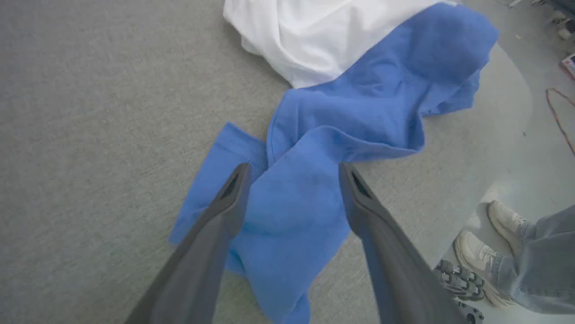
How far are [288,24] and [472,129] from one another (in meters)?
0.284

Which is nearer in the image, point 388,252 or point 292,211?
point 388,252

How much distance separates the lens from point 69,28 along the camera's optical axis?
15.8cm

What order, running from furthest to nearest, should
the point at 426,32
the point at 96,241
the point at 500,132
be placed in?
the point at 500,132 → the point at 426,32 → the point at 96,241

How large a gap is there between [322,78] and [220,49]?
9.5cm

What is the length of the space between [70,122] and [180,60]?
8.8cm

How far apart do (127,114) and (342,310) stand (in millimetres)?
208

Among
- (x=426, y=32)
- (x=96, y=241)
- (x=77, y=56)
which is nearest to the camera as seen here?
(x=96, y=241)

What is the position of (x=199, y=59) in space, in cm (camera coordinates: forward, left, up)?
(18.4, 7.3, 7.9)

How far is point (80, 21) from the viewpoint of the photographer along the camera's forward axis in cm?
16.3

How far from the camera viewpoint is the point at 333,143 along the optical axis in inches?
6.43

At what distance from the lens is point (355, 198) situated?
9.6 centimetres

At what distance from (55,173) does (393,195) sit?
10.08 inches

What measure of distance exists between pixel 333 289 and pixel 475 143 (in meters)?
0.276

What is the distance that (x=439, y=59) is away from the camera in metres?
0.218

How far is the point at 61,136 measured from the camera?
0.437 ft

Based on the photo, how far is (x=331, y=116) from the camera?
0.176m

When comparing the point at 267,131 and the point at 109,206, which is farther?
the point at 267,131

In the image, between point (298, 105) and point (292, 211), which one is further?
point (298, 105)

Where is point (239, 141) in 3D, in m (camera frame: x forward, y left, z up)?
(0.169, 0.036, 0.010)

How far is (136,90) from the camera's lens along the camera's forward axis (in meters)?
0.158

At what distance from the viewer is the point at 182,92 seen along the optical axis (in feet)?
0.555

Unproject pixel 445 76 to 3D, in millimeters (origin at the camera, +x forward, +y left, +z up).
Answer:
(224, -164, 80)
